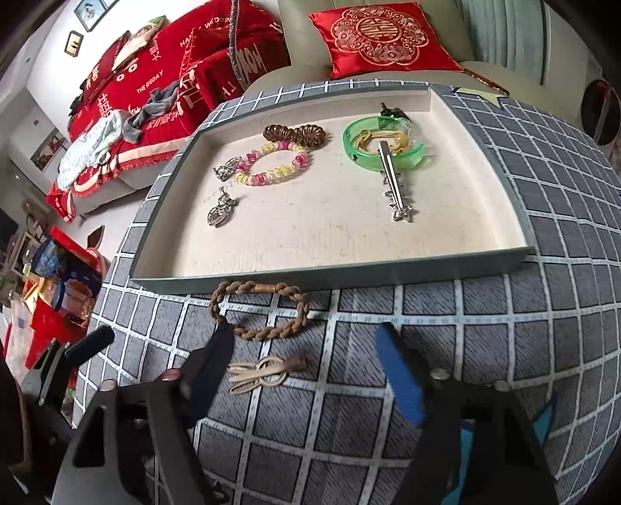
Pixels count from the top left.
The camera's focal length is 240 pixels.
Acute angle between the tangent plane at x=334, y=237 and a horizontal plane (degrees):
2 deg
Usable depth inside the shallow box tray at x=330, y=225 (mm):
30 mm
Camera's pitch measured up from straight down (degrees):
33 deg
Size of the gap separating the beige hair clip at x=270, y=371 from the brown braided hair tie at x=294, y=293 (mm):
11 mm
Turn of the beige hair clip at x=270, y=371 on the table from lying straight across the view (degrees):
14 deg
